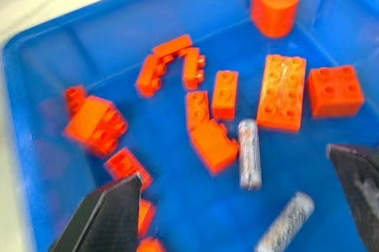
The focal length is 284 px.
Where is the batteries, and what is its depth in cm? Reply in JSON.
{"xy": [250, 153], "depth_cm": 19.2}
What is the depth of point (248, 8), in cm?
24.3
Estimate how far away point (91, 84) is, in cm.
23.2
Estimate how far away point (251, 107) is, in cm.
21.8
